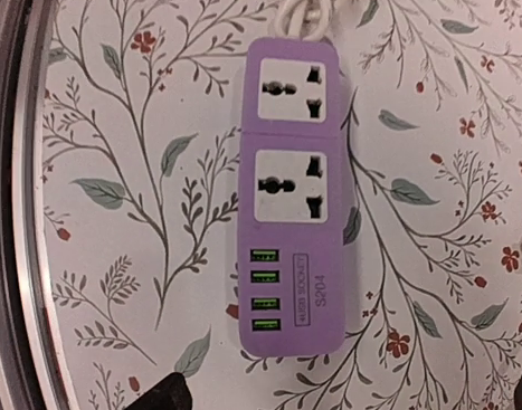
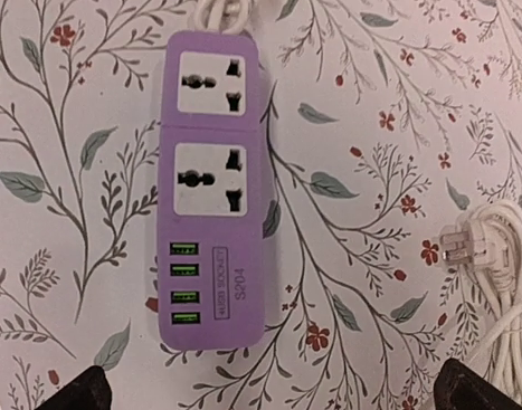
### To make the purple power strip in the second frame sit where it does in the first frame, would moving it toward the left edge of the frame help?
no

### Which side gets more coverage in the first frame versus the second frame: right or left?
left

